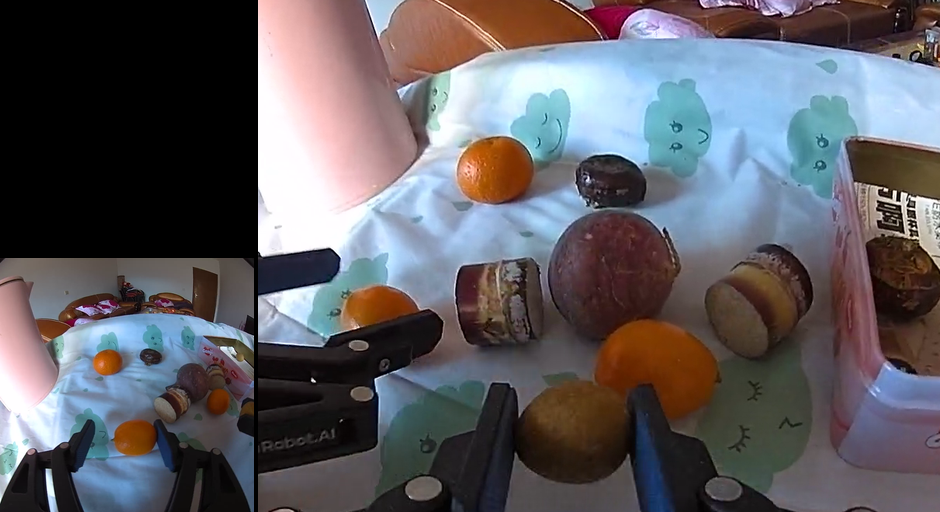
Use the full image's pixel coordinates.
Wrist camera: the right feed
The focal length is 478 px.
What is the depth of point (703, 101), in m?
0.271
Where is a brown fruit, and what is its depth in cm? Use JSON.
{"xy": [902, 278], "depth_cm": 16.3}
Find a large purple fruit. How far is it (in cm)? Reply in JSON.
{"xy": [611, 274], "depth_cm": 17.0}
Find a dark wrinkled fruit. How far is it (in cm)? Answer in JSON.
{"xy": [611, 181], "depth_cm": 25.3}
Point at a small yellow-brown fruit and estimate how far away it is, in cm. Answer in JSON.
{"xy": [572, 432], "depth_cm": 10.4}
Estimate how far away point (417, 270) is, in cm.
25.1
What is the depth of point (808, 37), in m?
1.938
